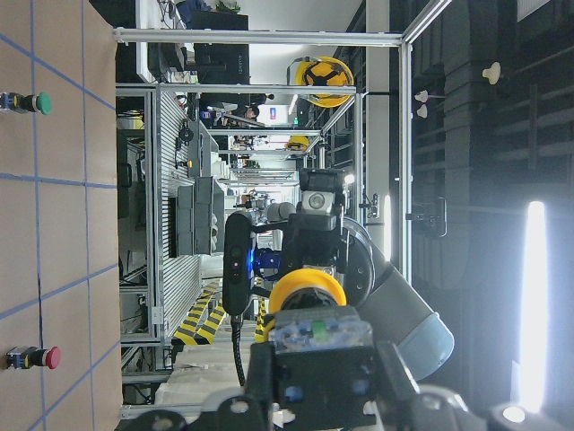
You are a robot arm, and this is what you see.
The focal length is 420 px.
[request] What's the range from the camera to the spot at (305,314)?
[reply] 0.156 m from the camera.
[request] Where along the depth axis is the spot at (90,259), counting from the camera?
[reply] Maybe 1.068 m.
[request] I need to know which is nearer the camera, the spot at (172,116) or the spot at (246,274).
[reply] The spot at (246,274) is closer.
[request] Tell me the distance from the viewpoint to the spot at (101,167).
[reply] Approximately 1.150 m.
